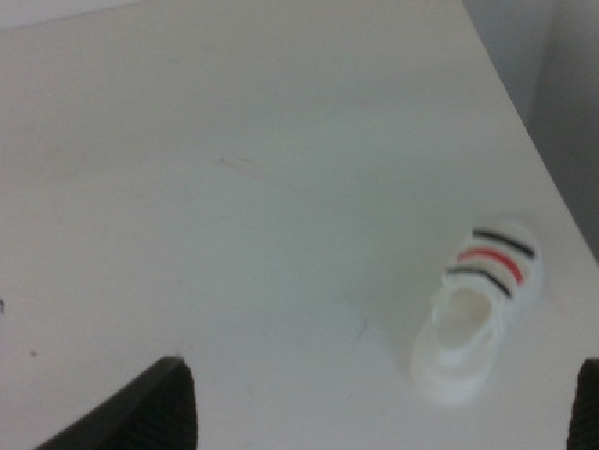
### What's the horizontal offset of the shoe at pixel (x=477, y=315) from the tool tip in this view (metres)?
right: 0.065 metres

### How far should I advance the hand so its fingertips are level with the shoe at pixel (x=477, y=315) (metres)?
roughly 0.217 metres

